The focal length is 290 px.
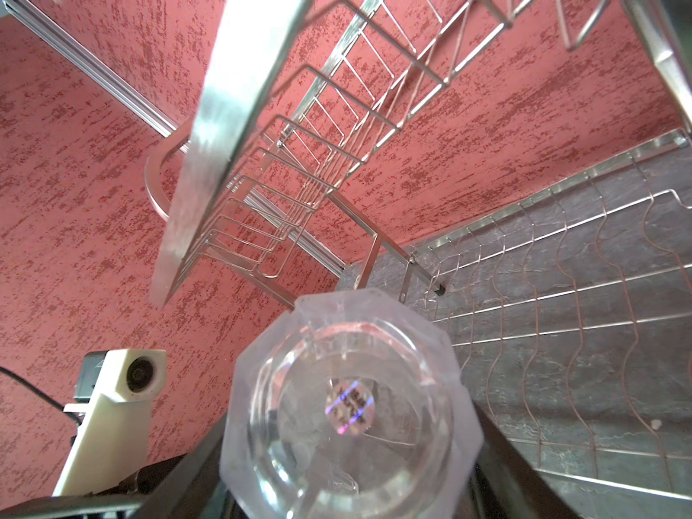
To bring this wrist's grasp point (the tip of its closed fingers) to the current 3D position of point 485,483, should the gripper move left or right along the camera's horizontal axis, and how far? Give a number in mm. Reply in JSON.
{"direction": "right", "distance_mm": 36}

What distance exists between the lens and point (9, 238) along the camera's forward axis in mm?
568

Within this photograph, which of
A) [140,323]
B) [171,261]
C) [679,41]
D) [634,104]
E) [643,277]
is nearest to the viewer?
[679,41]

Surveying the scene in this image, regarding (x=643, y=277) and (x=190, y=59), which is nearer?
(x=643, y=277)

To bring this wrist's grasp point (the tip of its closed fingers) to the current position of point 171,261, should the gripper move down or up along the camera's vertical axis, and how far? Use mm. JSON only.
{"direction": "up", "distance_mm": 47}

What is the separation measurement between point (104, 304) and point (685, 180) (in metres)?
0.932

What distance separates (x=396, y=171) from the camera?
1.806 feet

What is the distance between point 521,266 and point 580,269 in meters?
0.069

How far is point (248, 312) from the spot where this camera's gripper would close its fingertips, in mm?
735

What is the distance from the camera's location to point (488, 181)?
48.4 centimetres

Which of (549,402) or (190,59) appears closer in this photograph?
(549,402)

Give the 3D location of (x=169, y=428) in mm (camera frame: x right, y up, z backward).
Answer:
(-382, -343, -644)

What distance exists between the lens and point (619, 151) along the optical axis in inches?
14.60

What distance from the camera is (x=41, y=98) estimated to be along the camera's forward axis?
2.072 ft

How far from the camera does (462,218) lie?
22.72 inches

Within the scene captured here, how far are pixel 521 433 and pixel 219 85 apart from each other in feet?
1.143

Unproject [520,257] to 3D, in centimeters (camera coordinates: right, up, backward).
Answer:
(23.9, 0.3, -39.7)

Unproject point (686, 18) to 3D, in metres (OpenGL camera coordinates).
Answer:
(0.098, 0.065, -0.082)

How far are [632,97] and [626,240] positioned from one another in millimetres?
157

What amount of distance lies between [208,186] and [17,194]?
78.7cm

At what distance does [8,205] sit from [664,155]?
3.443ft

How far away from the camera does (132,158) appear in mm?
703

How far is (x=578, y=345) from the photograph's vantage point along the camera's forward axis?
11.15 inches

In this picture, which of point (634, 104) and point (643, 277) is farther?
point (634, 104)

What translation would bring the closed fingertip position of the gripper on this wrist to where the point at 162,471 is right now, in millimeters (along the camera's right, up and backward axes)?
(-120, -82, -100)

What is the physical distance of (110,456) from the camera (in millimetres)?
194

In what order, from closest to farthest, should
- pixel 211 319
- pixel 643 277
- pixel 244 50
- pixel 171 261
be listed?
pixel 244 50 → pixel 171 261 → pixel 643 277 → pixel 211 319
